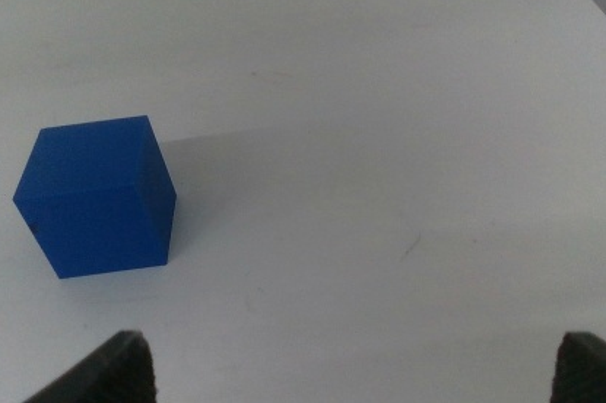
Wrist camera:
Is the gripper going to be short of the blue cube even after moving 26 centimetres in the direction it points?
no

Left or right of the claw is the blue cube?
left

